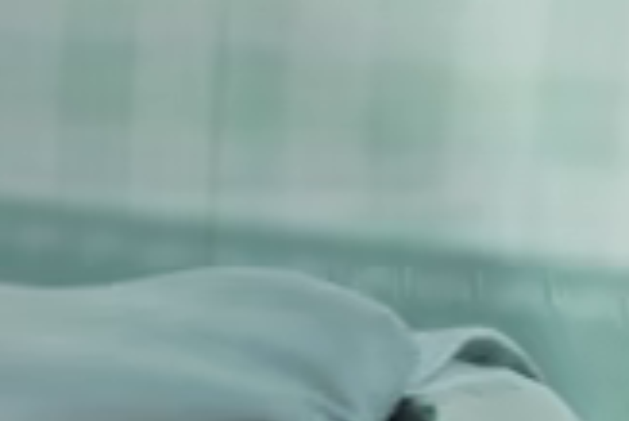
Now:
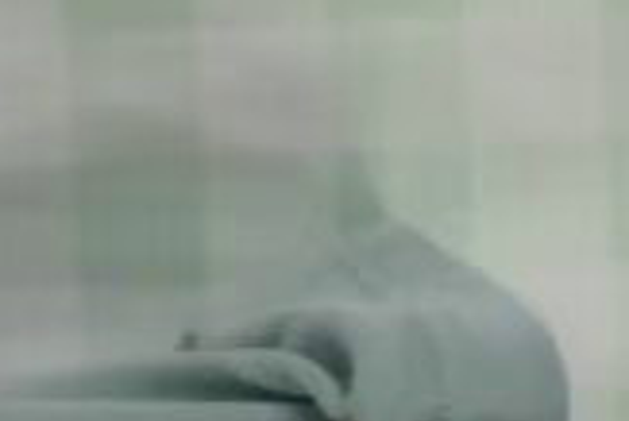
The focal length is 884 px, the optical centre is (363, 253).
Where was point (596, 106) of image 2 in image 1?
out of view
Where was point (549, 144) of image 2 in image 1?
out of view
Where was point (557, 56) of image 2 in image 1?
out of view
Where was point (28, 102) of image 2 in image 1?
out of view
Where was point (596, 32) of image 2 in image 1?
out of view
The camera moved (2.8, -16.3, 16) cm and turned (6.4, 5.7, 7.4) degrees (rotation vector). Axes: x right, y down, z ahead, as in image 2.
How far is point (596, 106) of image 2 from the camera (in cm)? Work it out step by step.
Match in image 1: out of view, so can't triangulate
Estimated depth ≈ 25.8 cm
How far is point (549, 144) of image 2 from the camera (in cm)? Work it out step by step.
Match in image 1: out of view, so can't triangulate
Estimated depth ≈ 25.9 cm
